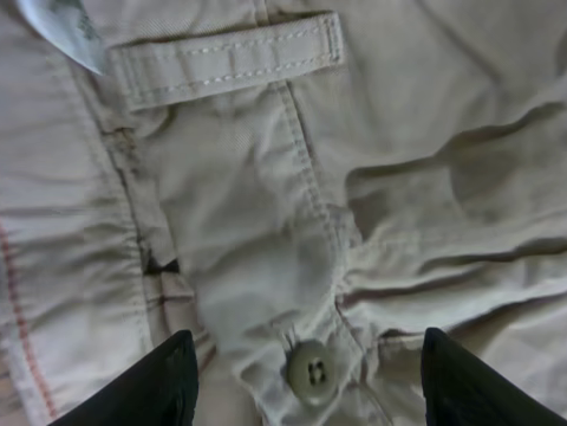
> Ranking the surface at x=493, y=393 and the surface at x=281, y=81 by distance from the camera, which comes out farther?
The surface at x=281, y=81, it's more distant.
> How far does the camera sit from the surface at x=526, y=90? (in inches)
Somewhere near 5.5 inches.
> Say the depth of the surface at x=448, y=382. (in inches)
Approximately 3.0 inches.
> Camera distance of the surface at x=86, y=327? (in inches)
Maybe 4.8 inches.
